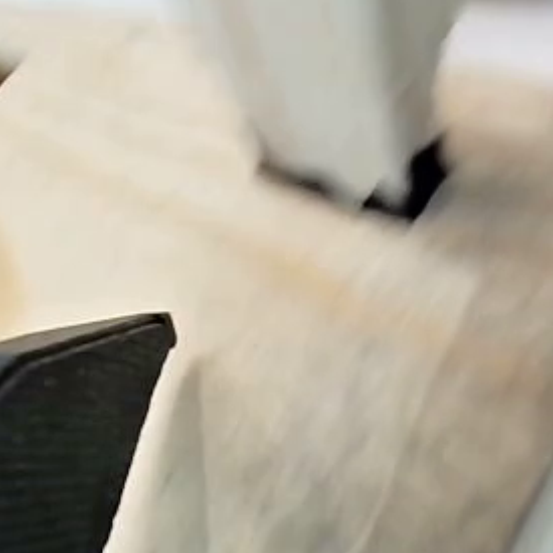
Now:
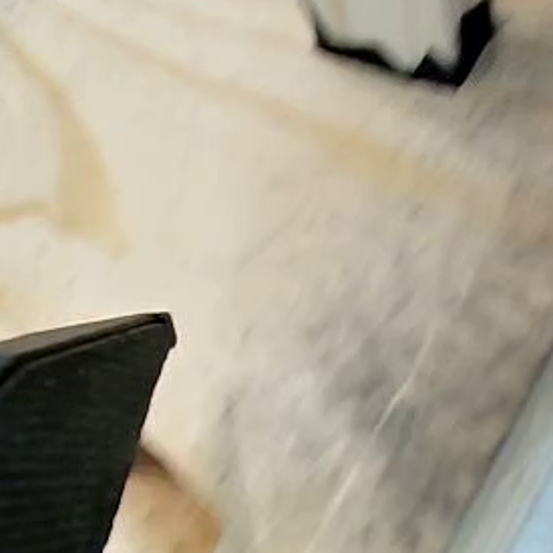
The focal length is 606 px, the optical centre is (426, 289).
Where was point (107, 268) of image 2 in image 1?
out of view
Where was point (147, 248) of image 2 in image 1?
out of view
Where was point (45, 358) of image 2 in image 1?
on the gripper
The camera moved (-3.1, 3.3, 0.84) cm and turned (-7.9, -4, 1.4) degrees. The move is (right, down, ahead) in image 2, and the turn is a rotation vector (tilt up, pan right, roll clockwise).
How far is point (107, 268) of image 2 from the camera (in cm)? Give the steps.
In image 1: out of view, so can't triangulate
Estimated depth ≈ 12.8 cm
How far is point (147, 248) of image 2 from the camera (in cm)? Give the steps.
In image 1: out of view, so can't triangulate
Estimated depth ≈ 12.5 cm
